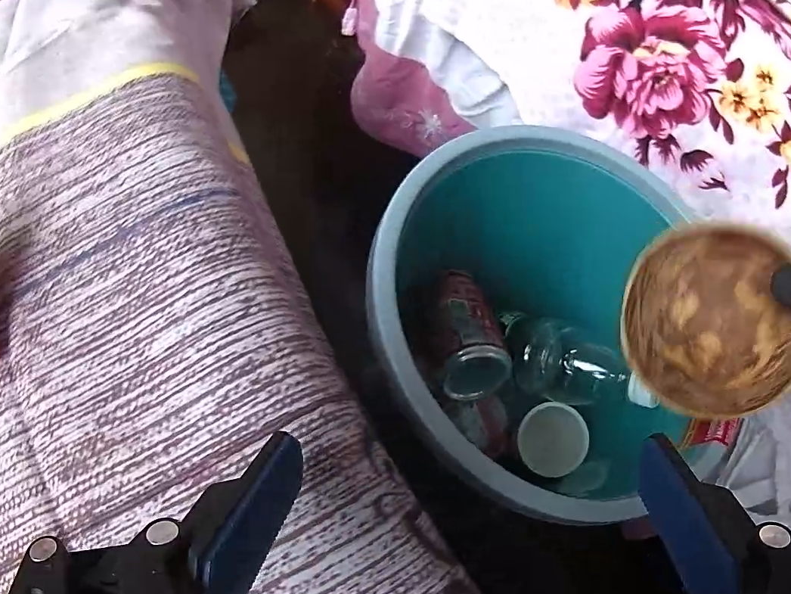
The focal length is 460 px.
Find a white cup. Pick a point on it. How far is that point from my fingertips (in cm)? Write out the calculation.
Where the fingertips would meet: at (464, 438), depth ≈ 13.1 cm
White cup: at (553, 440), depth ≈ 34.9 cm
Forward = object depth - fingertip depth = 34.9 - 13.1 = 21.8 cm
Right of the fingertips ≈ 6.9 cm
Down from the fingertips ≈ 6.1 cm
Distance = sqrt(forward^2 + right^2 + down^2) = sqrt(21.8^2 + 6.9^2 + 6.1^2) = 23.7 cm
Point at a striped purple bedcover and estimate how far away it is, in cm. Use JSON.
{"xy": [162, 355], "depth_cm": 12.2}
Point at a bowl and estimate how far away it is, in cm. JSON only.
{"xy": [718, 321], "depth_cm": 19.9}
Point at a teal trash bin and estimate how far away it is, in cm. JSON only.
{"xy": [525, 181], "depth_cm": 30.5}
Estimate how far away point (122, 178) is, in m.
0.136
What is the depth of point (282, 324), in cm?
14.0
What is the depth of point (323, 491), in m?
0.122
